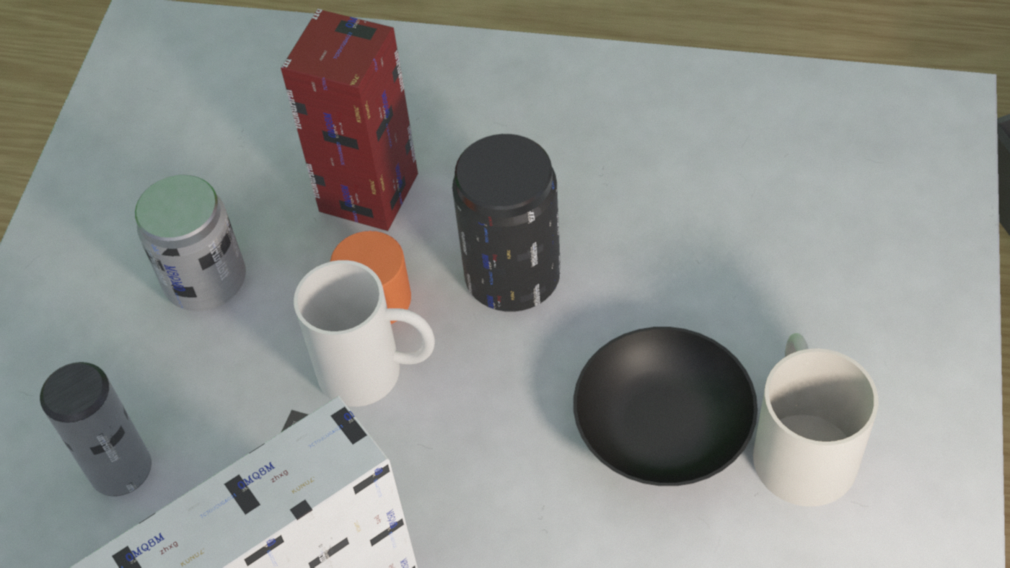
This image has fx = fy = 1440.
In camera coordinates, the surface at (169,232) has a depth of 1.20 meters.
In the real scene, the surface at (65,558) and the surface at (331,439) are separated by 0.42 meters, point to point.
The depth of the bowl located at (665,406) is 1.21 meters.
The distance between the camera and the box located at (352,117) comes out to 1.20 meters.
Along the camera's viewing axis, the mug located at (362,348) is 1.16 meters out.
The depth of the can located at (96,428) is 1.10 meters.
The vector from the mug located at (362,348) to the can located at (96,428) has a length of 0.21 meters.
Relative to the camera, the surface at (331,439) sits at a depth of 0.85 meters.
